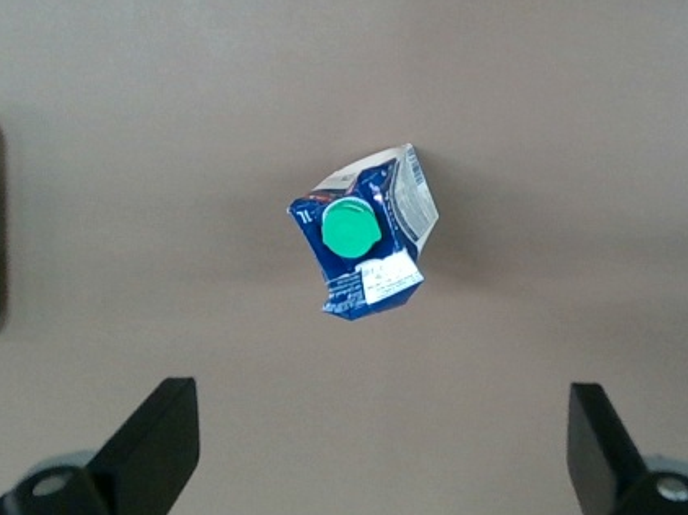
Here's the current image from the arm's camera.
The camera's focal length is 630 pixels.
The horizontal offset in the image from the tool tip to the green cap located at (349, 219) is 3.4 cm left.
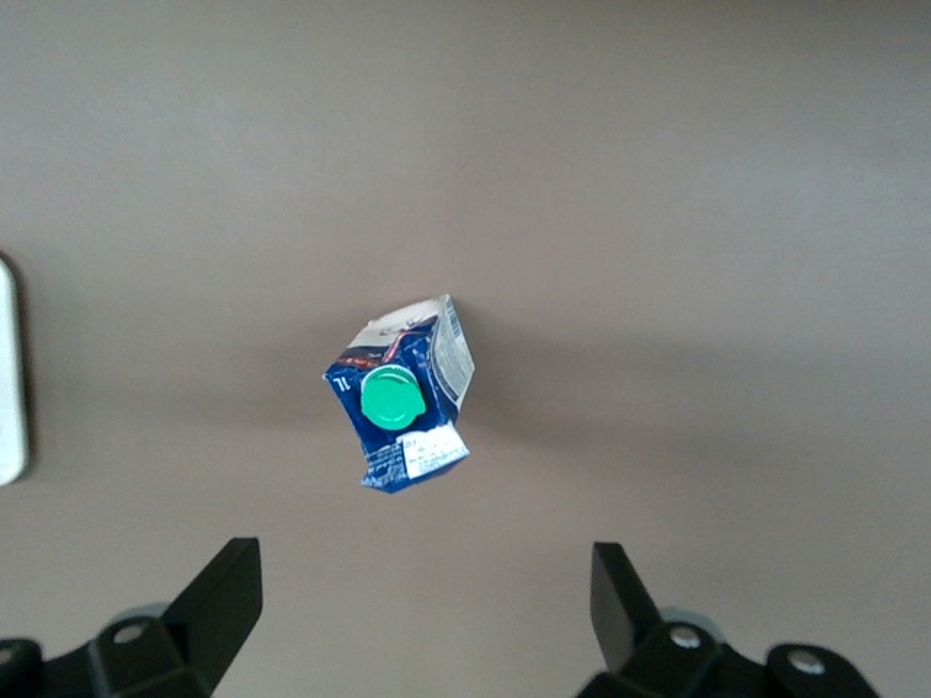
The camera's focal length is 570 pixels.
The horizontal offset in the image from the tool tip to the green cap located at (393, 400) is 2.8 cm left.
